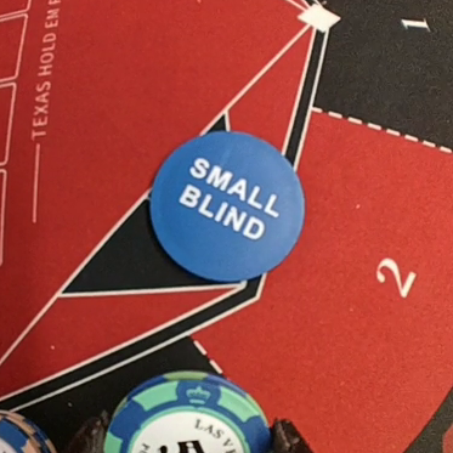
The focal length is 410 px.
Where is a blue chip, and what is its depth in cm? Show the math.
Location: (226, 205)
Edge pixels: (151, 207), (304, 207)
Apparent size = 304 - 151 = 153 px
Actual size: about 4.8 cm
Depth = focal length * actual size / apparent size = 410 * 4.8 / 153 = 12.9 cm
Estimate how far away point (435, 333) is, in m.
0.116
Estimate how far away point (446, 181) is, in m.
0.127
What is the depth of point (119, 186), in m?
0.133
